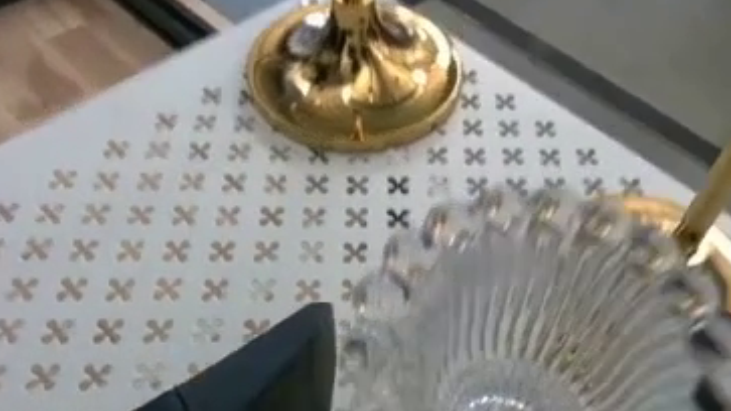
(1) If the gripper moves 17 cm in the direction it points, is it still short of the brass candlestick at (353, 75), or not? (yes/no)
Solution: No.
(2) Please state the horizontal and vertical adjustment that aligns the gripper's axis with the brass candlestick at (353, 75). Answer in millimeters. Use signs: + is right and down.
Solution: -42, -29
